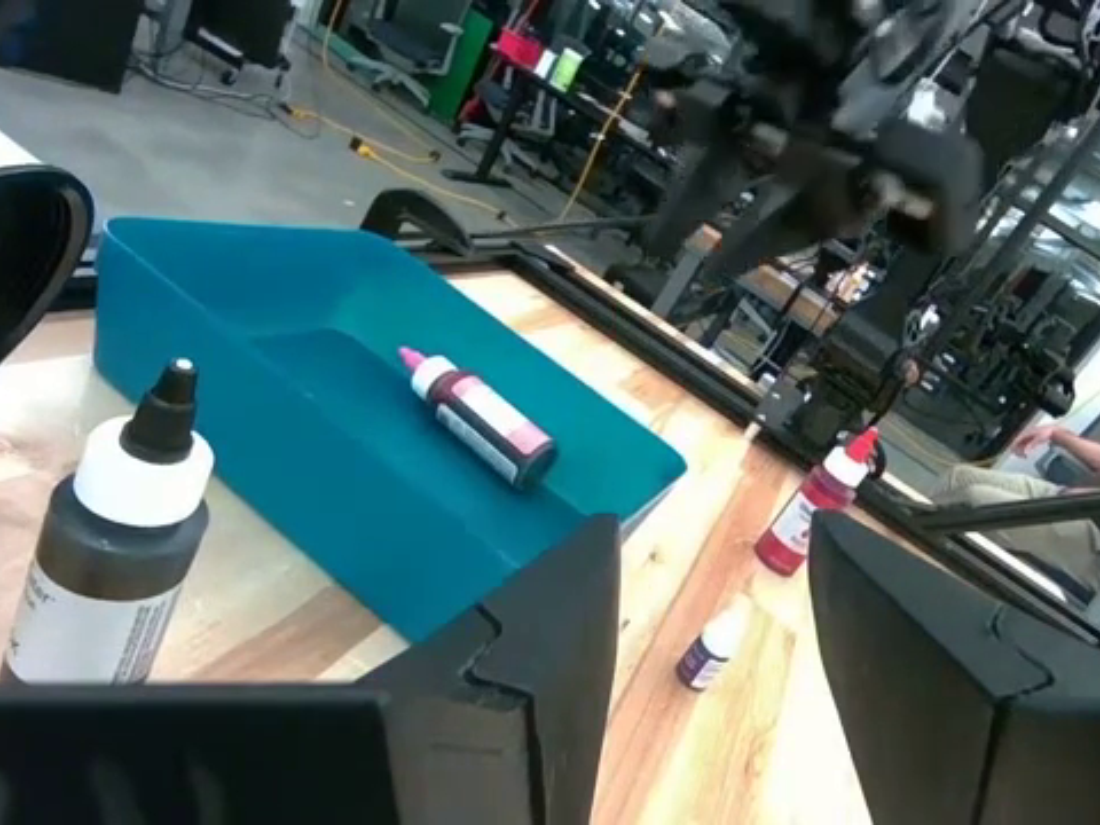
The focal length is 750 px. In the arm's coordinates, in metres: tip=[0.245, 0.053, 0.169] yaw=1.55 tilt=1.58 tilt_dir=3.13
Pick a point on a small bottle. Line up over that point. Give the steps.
Small bottle: pixel (127, 519)
Where the gripper would land: below the image
Offset right in the image ~ -0.102 m
Offset up in the image ~ 0.060 m
Image right, in the arm's axes = (cos(yaw), sin(yaw)) = (cos(1.55), sin(1.55)) = (0.021, 1.000)
Image up, in the arm's axes = (-sin(yaw), cos(yaw)) = (-1.000, 0.021)
Move = offset right * image right + offset up * image up = -0.102 * (0.021, 1.000) + 0.060 * (-1.000, 0.021) = (-0.062, -0.101) m
Target = tip + move = (0.245, 0.053) + (-0.062, -0.101) = (0.183, -0.048) m
Distance to move = sqrt((-0.062)**2 + (-0.101)**2) = 0.119 m
Lined up already (within 0.02 m)? 0.119 >= 0.02, so no
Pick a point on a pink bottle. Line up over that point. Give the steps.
Pink bottle: pixel (828, 489)
Where the gripper would land: below the image
Offset right in the image ~ 0.178 m
Offset up in the image ~ 0.377 m
Image right, in the arm's axes = (cos(yaw), sin(yaw)) = (cos(1.55), sin(1.55)) = (0.021, 1.000)
Image up, in the arm's axes = (-sin(yaw), cos(yaw)) = (-1.000, 0.021)
Move = offset right * image right + offset up * image up = 0.178 * (0.021, 1.000) + 0.377 * (-1.000, 0.021) = (-0.373, 0.186) m
Target = tip + move = (0.245, 0.053) + (-0.373, 0.186) = (-0.128, 0.239) m
Distance to move = sqrt((-0.373)**2 + 0.186**2) = 0.417 m
Lined up already (within 0.02 m)? 0.417 >= 0.02, so no
